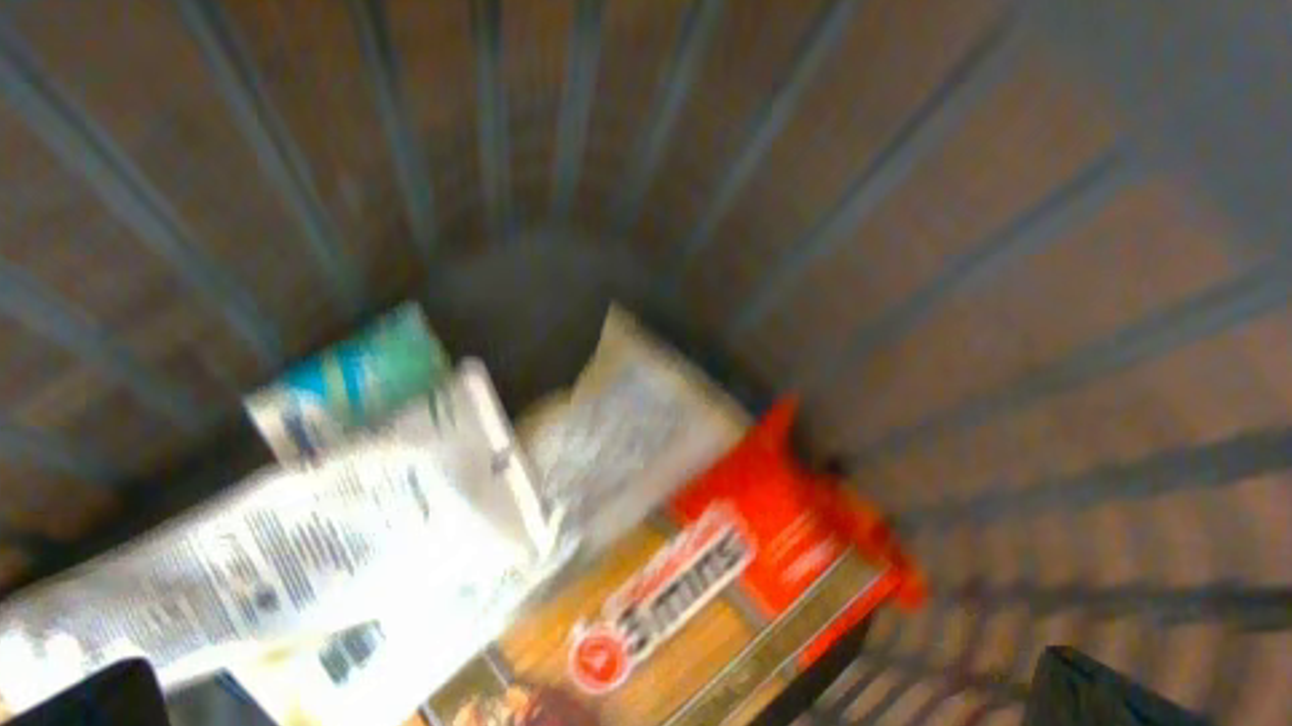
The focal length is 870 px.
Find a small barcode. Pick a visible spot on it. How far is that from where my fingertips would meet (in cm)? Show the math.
Where the fingertips would meet: pixel (596, 704), depth: about 9.5 cm
Small barcode: pixel (347, 652), depth: about 32.4 cm
Forward = object depth - fingertip depth = 32.4 - 9.5 = 22.9 cm
Right of the fingertips: about -9.5 cm
Down from the fingertips: about 6.2 cm
Distance = sqrt(forward^2 + right^2 + down^2) = sqrt(22.9^2 + (-9.5)^2 + 6.2^2) = 25.6 cm
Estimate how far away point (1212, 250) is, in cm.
17.8
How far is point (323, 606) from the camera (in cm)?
31.9
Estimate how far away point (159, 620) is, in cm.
30.8
